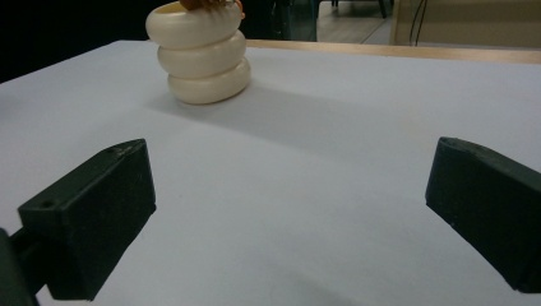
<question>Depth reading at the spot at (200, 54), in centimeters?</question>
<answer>28.9 cm, roughly.</answer>
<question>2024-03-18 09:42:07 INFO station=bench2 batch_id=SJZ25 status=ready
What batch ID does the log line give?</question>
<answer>The batch ID in the log line is SJZ25.</answer>
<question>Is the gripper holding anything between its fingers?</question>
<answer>No, nothing</answer>
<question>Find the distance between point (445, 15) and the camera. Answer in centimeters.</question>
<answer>Roughly 123.3 cm from the viewpoint.</answer>
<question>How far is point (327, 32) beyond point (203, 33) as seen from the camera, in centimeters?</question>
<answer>275.6 cm.</answer>
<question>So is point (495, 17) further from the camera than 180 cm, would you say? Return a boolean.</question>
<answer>False</answer>
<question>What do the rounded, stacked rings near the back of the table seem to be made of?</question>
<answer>Glossy plastic</answer>
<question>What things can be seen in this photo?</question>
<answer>A cream-coloured stack of rings with something orange on top, a white table surface, two dark gripper fingers, and part of a floor in the background.</answer>
